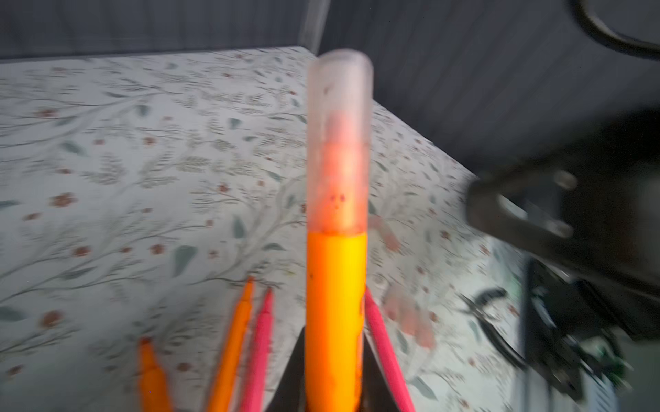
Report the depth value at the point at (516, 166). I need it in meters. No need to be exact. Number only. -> 0.09
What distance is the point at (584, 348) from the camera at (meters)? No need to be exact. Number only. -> 0.32
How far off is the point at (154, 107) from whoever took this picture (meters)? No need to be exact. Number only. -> 0.34
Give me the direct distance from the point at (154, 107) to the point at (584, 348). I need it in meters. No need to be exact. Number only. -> 0.69
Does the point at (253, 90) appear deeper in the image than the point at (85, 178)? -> Yes
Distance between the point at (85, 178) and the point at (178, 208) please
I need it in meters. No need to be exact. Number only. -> 0.09
